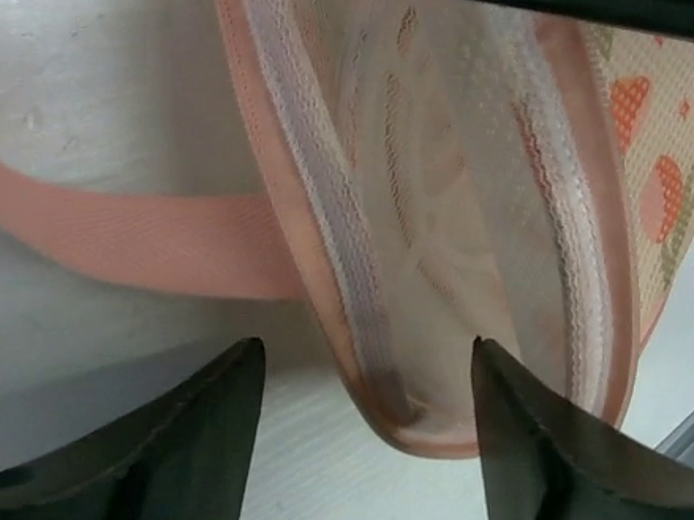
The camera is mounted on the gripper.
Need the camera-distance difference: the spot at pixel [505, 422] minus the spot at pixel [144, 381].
-3.6 cm
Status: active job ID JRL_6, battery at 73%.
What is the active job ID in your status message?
The active job ID is JRL_6.
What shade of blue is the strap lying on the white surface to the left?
It's not blue; it's pink.
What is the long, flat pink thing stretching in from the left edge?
A fabric strap.
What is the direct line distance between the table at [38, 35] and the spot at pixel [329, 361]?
10.2 cm
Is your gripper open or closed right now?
My gripper is open, with a gap between its two dark fingers.
